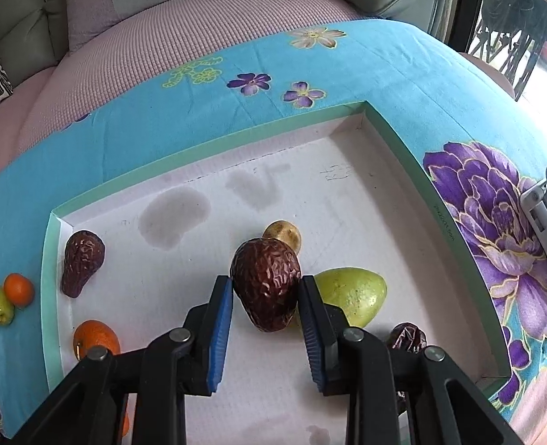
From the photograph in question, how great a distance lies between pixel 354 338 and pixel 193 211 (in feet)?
0.523

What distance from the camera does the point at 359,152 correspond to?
21.3 centimetres

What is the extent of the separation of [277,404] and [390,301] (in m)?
0.095

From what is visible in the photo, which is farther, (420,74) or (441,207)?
(420,74)

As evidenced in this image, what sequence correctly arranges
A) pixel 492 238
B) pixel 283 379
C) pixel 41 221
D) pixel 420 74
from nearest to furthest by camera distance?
pixel 283 379 → pixel 492 238 → pixel 41 221 → pixel 420 74

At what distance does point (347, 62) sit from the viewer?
0.905 feet

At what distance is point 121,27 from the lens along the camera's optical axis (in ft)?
1.471

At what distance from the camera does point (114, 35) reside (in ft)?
1.410

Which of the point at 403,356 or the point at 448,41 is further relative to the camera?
the point at 448,41

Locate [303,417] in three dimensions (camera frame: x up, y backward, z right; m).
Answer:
(-0.117, -0.134, 0.019)

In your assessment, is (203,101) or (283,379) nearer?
(283,379)

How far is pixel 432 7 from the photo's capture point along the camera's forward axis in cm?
38.4

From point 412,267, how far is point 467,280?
0.041m

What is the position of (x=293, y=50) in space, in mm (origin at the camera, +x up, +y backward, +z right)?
(219, -299, 27)

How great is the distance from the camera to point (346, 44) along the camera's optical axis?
297mm

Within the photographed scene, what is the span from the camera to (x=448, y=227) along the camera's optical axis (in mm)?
154

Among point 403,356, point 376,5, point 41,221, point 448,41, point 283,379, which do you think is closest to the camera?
point 403,356

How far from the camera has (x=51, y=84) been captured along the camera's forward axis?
40.8 cm

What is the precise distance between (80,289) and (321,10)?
0.538 metres

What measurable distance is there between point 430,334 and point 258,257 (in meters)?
0.125

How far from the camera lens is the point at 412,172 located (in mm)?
177

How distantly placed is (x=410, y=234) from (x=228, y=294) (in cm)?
13.7

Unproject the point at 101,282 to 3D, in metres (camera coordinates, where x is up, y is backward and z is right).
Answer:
(-0.049, -0.184, -0.136)
